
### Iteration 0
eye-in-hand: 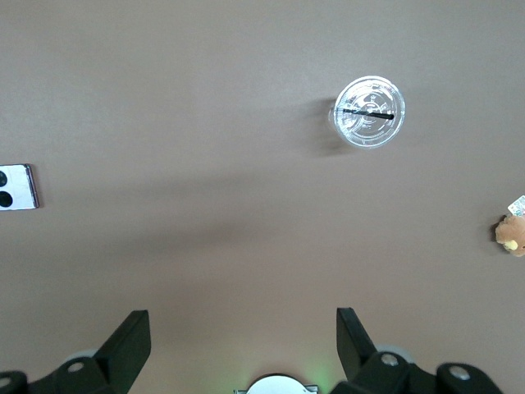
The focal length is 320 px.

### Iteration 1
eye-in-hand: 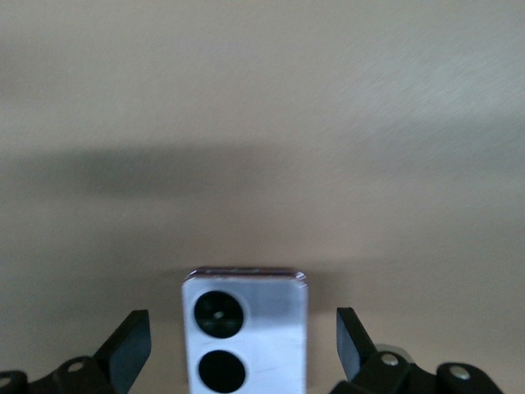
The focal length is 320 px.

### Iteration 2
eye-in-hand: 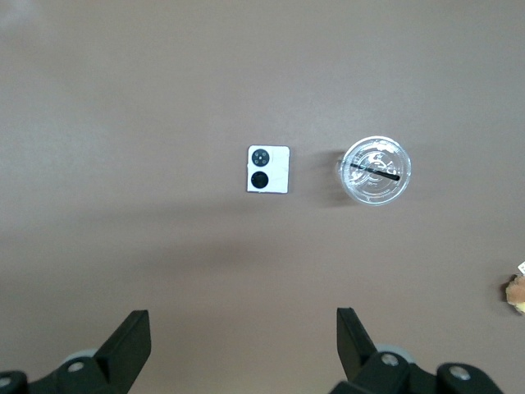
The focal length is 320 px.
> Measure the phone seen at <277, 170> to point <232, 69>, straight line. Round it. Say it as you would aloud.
Twenty centimetres
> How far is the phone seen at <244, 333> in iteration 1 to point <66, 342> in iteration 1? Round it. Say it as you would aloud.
Thirteen centimetres
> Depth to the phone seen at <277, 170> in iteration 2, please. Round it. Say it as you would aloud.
Fifty-nine centimetres
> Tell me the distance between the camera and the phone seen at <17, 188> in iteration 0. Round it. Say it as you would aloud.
Fifty-nine centimetres
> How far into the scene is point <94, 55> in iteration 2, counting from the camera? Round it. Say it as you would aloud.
Fifty-eight centimetres
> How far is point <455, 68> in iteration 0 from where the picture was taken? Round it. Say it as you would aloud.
Fifty-six centimetres
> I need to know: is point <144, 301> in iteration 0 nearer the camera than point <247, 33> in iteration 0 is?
No
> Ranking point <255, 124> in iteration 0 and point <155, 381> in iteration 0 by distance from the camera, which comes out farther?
Point <155, 381> in iteration 0
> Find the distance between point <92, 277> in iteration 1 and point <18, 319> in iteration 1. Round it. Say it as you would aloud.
Seven centimetres
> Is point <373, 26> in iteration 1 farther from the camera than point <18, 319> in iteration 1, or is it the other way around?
Point <18, 319> in iteration 1
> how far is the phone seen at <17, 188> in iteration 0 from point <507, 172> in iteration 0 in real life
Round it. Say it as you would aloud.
Ninety-three centimetres
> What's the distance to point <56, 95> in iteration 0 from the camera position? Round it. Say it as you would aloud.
Fifty-seven centimetres
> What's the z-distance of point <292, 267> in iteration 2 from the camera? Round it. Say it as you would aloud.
Sixty-two centimetres
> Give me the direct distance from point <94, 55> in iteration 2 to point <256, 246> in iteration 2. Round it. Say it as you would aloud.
Forty-seven centimetres
